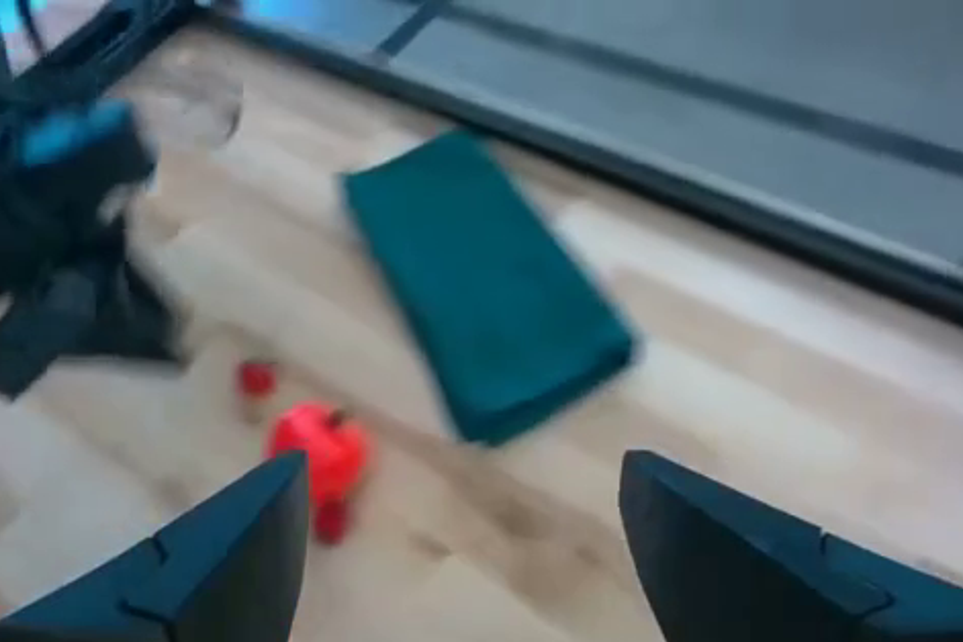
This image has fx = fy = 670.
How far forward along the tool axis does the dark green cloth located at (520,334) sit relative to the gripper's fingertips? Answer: Roughly 299 mm.
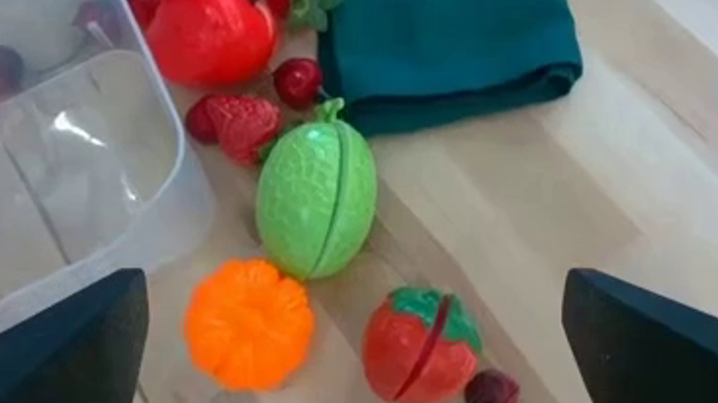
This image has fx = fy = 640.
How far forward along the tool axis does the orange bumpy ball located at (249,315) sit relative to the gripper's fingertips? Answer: Roughly 118 mm.
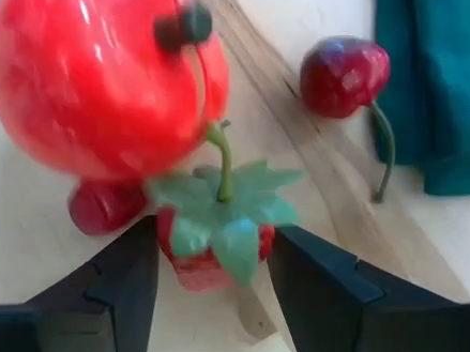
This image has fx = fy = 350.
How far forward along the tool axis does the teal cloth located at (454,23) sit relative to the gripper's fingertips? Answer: Roughly 12 mm.
